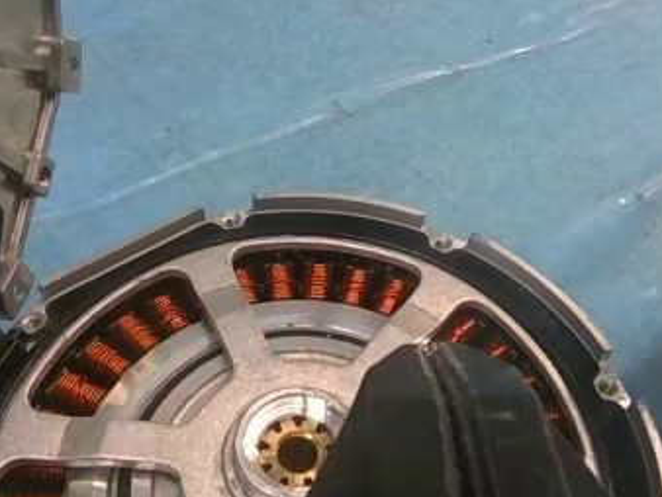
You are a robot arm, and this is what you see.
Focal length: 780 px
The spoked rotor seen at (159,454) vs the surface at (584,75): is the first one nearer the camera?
yes
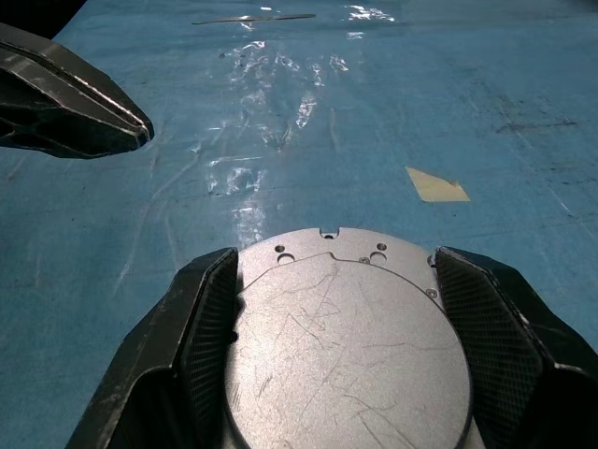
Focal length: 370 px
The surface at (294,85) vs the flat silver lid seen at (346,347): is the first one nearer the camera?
no
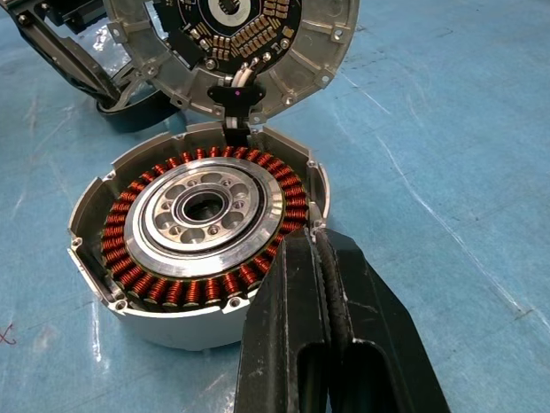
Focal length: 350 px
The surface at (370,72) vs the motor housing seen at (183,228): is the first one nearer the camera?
no
